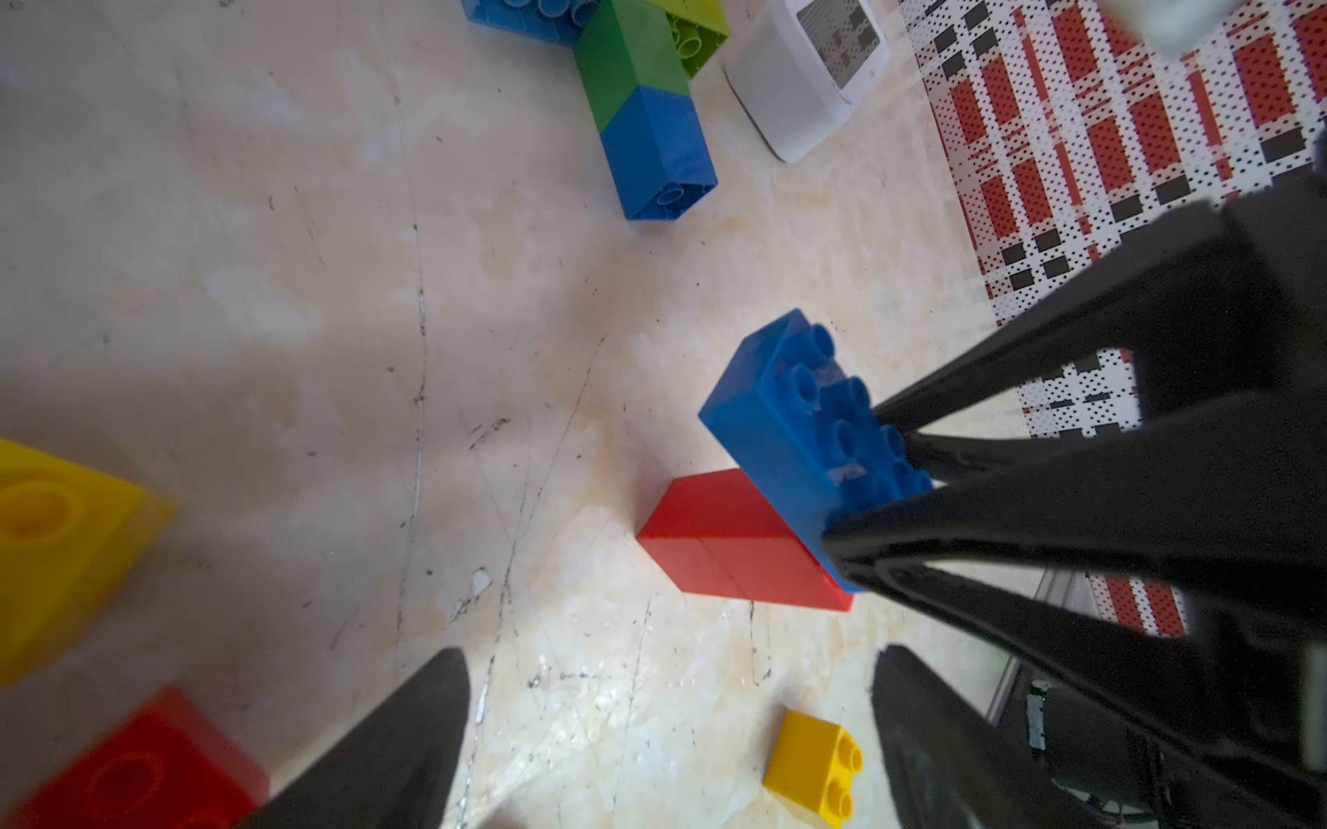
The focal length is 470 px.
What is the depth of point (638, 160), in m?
0.198
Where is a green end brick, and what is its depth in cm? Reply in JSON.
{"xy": [624, 47], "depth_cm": 18.8}
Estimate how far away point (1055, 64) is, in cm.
49.7
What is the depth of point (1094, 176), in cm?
49.3
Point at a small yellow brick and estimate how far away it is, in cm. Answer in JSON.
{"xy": [817, 752], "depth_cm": 19.4}
